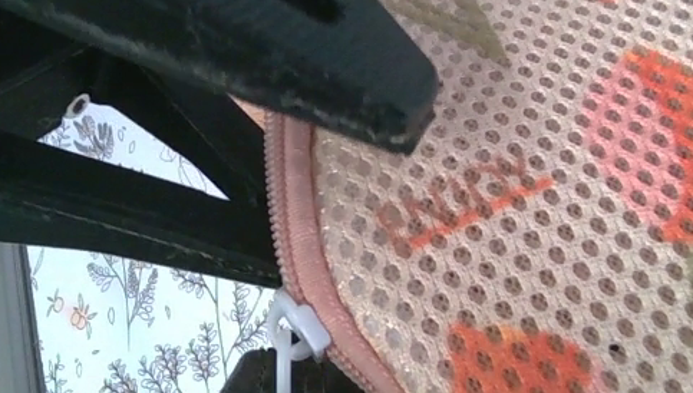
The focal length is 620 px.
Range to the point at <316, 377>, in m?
about 0.080 m
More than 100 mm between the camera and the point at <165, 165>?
yes
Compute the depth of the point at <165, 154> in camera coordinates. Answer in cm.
about 24.4 cm
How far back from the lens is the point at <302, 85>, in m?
about 0.066 m
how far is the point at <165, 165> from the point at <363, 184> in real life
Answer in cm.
about 17.7 cm
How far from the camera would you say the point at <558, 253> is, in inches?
about 3.0 in
